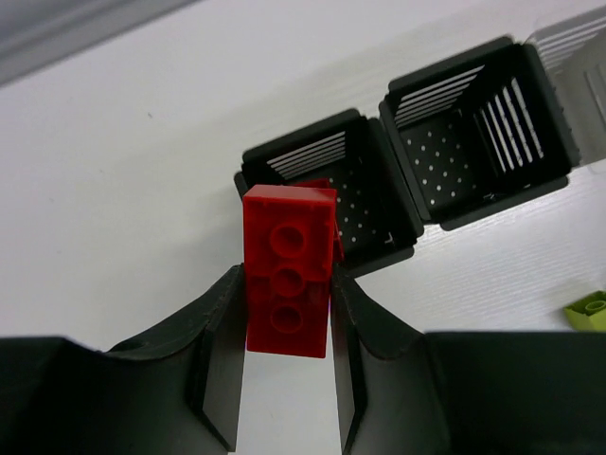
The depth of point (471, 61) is 194 millimetres.
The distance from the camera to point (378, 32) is 305 millimetres.
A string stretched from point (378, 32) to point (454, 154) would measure 119 millimetres.
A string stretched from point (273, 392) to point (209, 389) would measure 247 millimetres.
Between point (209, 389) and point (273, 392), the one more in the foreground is point (209, 389).
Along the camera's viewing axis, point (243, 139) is 315 millimetres out.
